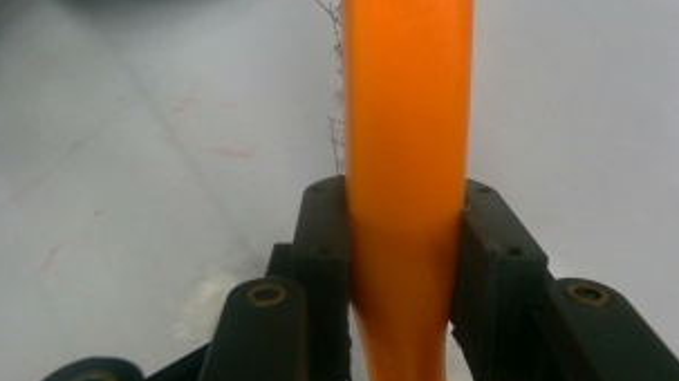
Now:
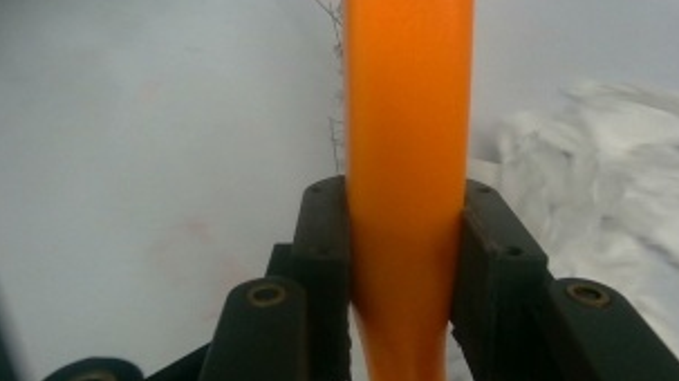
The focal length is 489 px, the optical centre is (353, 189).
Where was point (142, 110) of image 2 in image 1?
[44, 279]
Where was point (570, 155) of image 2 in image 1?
hidden
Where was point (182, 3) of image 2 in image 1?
[88, 156]
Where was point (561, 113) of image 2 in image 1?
hidden
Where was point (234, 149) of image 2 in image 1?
[140, 329]
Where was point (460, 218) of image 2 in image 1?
on the gripper
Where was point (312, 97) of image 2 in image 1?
[222, 274]
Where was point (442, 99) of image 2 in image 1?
moved
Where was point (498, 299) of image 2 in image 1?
on the gripper
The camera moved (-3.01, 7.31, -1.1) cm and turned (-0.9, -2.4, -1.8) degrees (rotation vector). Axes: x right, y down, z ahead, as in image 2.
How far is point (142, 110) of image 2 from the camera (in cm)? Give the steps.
In image 1: (44, 279)
Lens distortion: small
Corrected for the turn = (44, 279) rotated by (0.9, 2.4, 1.8) degrees = (70, 260)
Disparity in y = 260 - 110 = 150 px
Pixels from centre = 260 - 189 = 71 px
Depth = (focal length * move down - pixels from centre * move ahead) / disparity = (489 * 7.31 - 71 * (-1.1)) / 150 = (3574.59 - (-78.1)) / 150 = 3652.69 / 150 = 24.4 cm
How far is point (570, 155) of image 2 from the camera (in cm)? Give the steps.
In image 1: hidden, so can't triangulate
Estimated depth: about 18.8 cm
